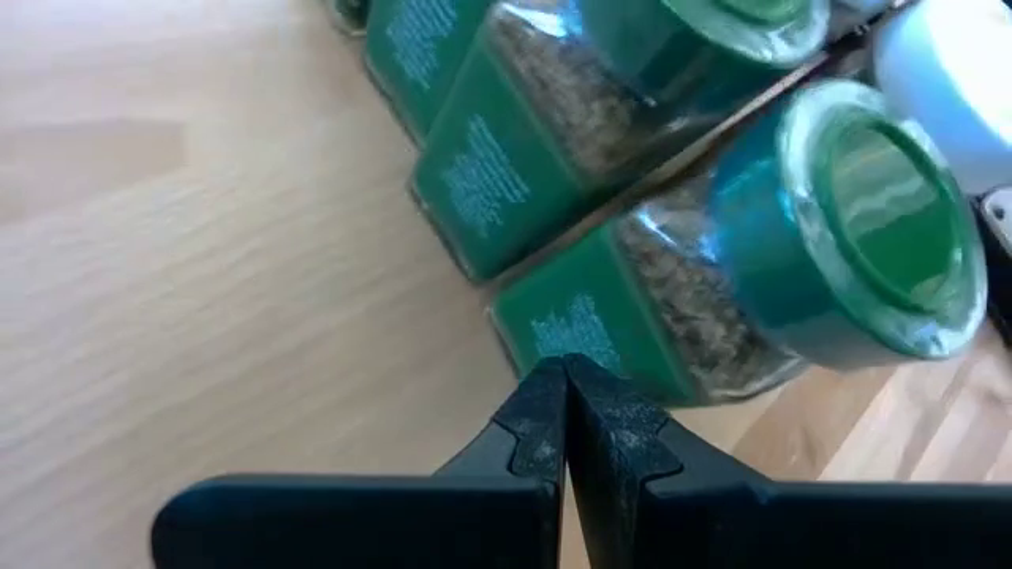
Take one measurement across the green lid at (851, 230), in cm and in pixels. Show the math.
Physical span ≈ 4.3 cm
Edge pixels: (732, 272), (961, 193)
Span in the image = √((961 − 732)² + (272 − 193)²) = 242 px
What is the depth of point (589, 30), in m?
0.095
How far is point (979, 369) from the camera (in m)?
0.339
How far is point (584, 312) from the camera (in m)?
0.119
